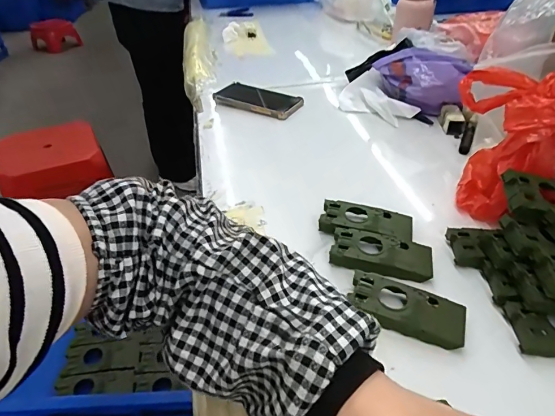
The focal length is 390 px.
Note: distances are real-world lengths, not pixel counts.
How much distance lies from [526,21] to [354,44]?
2.343 ft

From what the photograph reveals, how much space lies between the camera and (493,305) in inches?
14.70

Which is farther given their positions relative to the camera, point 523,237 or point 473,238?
point 473,238

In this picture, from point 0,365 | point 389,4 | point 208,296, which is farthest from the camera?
point 389,4

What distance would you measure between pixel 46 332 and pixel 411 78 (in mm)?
637

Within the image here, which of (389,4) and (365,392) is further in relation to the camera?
(389,4)

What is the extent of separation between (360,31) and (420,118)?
22.08 inches

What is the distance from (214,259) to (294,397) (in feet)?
0.310

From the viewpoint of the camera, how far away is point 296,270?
0.872 feet

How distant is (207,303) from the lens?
260 mm

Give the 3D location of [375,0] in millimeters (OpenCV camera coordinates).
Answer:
(283, -602, 1134)

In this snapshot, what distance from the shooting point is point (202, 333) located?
10.24 inches

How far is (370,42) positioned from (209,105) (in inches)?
24.25

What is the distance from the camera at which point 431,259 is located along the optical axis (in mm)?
415

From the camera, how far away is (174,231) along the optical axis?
27.3 cm

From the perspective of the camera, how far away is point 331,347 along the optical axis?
20.7 cm

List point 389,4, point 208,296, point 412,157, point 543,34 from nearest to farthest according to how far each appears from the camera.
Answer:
point 208,296
point 543,34
point 412,157
point 389,4

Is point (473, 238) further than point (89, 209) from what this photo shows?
Yes

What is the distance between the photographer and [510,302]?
35.6 centimetres

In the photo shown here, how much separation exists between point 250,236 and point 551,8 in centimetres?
49.1

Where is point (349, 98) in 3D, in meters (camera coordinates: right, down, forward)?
(0.138, -0.211, 0.752)

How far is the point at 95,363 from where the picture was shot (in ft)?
1.842

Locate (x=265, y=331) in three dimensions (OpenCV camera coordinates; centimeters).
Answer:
(-0.7, 7.2, 22.8)
